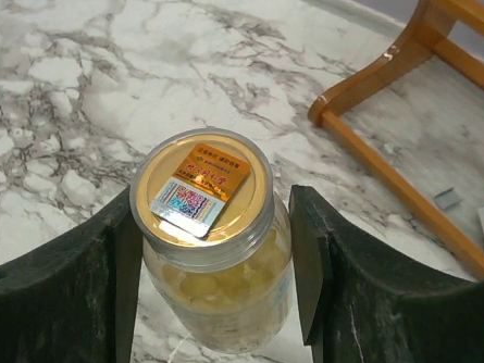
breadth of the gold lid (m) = 0.04
